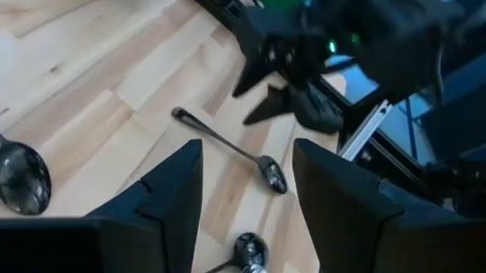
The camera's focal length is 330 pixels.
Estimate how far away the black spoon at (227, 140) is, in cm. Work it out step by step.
True size: about 18.2 cm
Endpoints: (185, 109), (287, 185)
Size in the image = sqrt((287 - 185)^2 + (185 - 109)^2) = 127 px
Distance = focal length * true size / size in the image = 330 * 18.2 / 127 = 47.3 cm
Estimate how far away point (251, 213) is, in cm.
42.0
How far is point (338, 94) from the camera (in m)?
0.68
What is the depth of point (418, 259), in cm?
5.0
